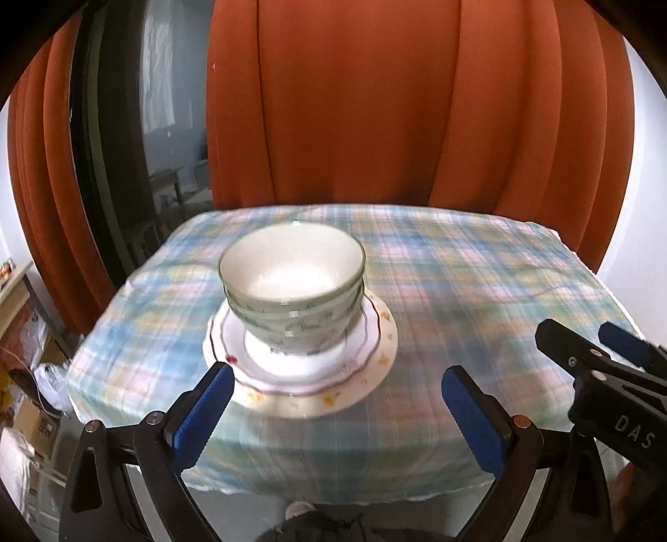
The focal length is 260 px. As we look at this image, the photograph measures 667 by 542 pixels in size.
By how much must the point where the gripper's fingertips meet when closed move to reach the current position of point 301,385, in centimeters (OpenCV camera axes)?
(-3.0, 4.6, 7.6)

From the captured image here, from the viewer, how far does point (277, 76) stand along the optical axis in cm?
41.9

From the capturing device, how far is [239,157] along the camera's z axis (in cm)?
56.3

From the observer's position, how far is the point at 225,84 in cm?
42.9

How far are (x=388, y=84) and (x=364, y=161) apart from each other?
215mm

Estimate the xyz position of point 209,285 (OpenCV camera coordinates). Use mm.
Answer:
(-206, -9, 379)

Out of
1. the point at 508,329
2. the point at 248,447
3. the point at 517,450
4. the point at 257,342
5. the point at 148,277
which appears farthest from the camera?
the point at 148,277

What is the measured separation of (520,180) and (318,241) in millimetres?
697

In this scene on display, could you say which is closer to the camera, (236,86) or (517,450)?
(517,450)

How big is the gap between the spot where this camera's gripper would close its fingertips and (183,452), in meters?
0.088

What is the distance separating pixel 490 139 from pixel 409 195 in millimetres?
290

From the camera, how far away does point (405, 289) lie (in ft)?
1.263

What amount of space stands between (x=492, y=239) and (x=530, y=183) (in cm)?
27.0

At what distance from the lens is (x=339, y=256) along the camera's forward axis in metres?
0.236

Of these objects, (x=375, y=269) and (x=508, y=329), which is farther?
(x=375, y=269)

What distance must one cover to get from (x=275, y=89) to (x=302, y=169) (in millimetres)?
223

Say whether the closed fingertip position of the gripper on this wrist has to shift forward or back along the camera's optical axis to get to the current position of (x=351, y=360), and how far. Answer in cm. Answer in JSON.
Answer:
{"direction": "forward", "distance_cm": 9.6}

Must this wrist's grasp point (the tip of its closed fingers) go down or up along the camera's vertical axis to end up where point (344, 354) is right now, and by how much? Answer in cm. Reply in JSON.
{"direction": "down", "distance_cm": 2.7}

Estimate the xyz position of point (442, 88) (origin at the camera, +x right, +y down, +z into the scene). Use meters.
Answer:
(0.256, -0.488, 0.435)

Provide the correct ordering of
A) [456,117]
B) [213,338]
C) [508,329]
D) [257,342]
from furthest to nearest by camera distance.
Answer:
[456,117] → [508,329] → [257,342] → [213,338]

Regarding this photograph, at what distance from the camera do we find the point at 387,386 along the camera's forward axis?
0.253m

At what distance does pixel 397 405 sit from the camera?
0.766 feet

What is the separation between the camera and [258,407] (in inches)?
7.35

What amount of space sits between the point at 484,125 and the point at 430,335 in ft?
1.893

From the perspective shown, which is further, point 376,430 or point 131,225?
point 131,225

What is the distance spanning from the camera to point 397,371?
26.8 centimetres

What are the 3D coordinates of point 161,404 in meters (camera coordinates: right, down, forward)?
(-0.192, 0.124, 0.214)
